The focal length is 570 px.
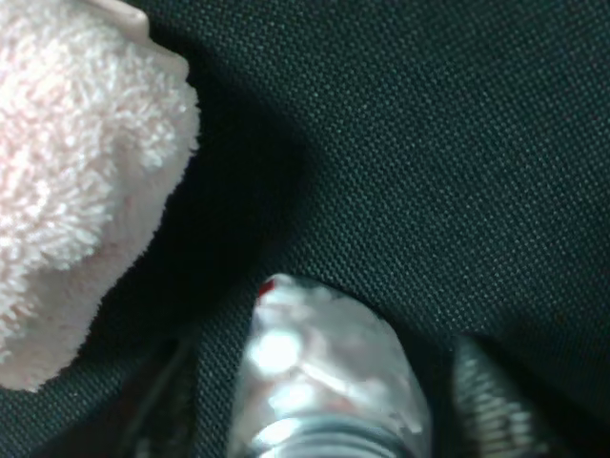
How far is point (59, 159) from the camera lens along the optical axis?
8.5 centimetres

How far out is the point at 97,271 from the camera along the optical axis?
11.4 cm

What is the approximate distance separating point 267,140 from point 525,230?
7.6 cm

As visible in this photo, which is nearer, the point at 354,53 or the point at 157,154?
the point at 157,154

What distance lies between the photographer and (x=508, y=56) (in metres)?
0.152

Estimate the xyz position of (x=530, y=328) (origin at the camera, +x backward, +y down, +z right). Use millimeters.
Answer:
(-167, 28, 66)

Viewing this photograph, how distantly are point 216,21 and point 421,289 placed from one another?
0.299ft

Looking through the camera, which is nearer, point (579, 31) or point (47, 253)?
point (47, 253)

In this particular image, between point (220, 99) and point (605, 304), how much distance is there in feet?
0.402

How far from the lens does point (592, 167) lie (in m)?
0.159

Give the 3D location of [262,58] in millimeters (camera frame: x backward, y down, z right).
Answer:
(-151, -46, -11)

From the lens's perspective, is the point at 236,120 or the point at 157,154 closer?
the point at 157,154

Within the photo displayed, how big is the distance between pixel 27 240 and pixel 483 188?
0.384ft

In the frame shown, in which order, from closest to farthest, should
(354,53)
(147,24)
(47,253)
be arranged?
1. (47,253)
2. (147,24)
3. (354,53)

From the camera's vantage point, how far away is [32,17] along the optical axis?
0.090m

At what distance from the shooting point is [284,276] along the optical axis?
0.161m

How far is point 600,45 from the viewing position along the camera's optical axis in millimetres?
153

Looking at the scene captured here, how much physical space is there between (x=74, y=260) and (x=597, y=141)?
136 millimetres

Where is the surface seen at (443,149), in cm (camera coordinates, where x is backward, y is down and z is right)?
(-15.6, -2.3, 3.8)

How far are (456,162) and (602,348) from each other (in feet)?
0.231

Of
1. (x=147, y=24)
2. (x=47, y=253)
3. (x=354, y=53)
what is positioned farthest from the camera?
(x=354, y=53)

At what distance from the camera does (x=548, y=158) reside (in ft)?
0.518

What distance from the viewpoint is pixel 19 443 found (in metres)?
0.169
